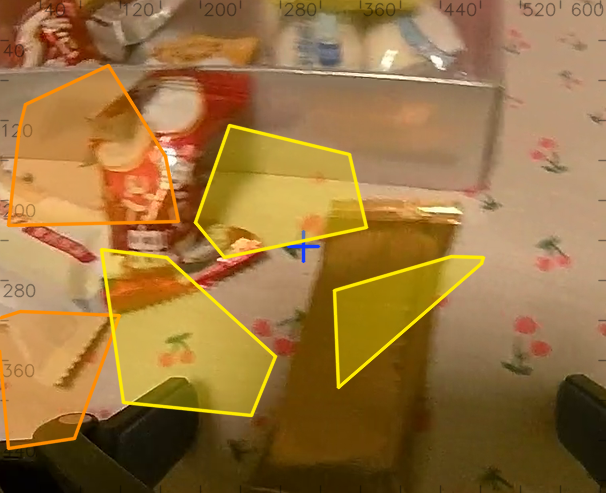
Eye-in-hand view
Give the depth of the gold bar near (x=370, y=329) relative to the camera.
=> 168 mm
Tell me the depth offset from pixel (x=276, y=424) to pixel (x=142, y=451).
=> -50 mm
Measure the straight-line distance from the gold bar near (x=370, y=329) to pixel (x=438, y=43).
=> 119 mm
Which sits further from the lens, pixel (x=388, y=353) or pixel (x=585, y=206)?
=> pixel (x=585, y=206)
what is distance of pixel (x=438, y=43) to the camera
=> 219 mm
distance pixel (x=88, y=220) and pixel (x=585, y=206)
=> 173 mm
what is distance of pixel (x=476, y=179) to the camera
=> 192 mm
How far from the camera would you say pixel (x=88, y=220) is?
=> 200 mm
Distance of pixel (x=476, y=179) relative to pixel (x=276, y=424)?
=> 103 mm
